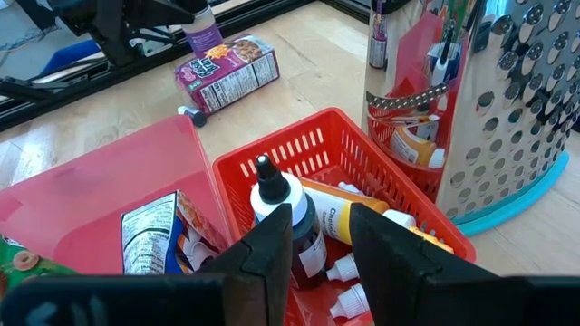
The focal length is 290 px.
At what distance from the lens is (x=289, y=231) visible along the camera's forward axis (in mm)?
87

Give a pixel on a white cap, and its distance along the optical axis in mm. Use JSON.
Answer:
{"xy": [295, 196], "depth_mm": 136}

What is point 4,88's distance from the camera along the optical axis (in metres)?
0.435

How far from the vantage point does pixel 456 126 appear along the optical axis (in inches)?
5.64

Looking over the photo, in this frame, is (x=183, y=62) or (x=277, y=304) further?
(x=183, y=62)

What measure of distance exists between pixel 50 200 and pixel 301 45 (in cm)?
35.5

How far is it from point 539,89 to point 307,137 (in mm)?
148

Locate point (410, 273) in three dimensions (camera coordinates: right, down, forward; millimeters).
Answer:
(25, 23, 61)

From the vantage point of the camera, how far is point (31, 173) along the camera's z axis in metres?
0.369

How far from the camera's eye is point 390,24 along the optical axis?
5.73 inches

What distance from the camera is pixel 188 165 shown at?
0.295 meters

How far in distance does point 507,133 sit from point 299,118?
0.207m

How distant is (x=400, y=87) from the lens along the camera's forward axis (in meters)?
0.157

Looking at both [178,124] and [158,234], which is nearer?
[158,234]

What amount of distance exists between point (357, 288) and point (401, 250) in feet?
0.411

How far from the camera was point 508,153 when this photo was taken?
163 mm

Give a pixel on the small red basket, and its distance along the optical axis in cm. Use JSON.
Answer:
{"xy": [312, 148], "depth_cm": 24.9}

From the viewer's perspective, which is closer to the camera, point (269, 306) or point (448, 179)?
point (269, 306)

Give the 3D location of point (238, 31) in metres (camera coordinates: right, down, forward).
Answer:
(-0.090, -0.232, 0.509)
